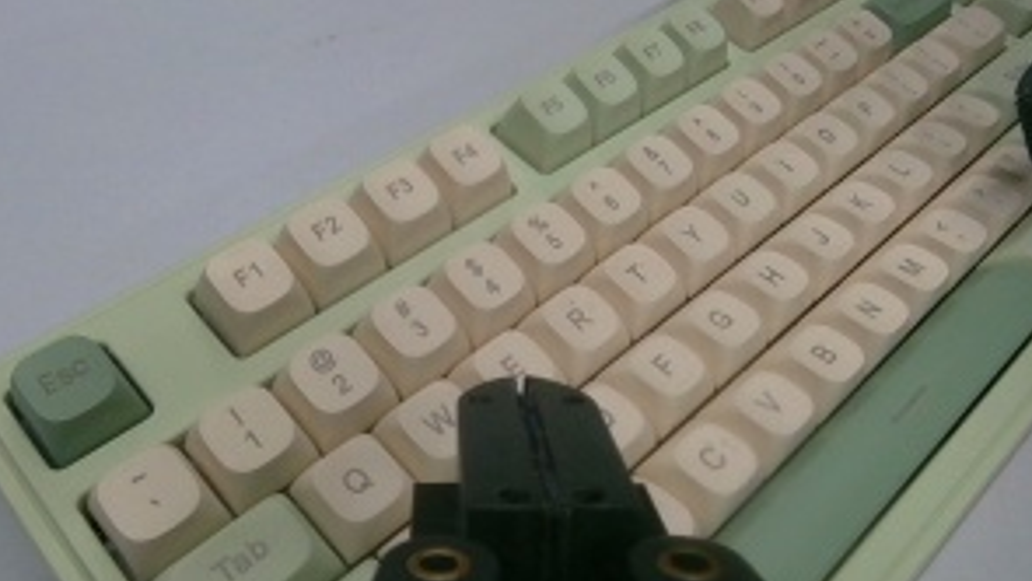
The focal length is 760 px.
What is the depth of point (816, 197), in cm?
18.8
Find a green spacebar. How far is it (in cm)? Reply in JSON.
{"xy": [820, 502], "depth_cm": 13.8}
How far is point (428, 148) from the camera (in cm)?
16.8
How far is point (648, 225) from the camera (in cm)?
17.5
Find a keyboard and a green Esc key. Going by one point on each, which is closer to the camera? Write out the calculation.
Keyboard: at (743, 232), depth: about 17.4 cm
Green Esc key: at (78, 400), depth: about 13.0 cm
Compare the depths: 13.0 < 17.4
Closer to the camera: green Esc key
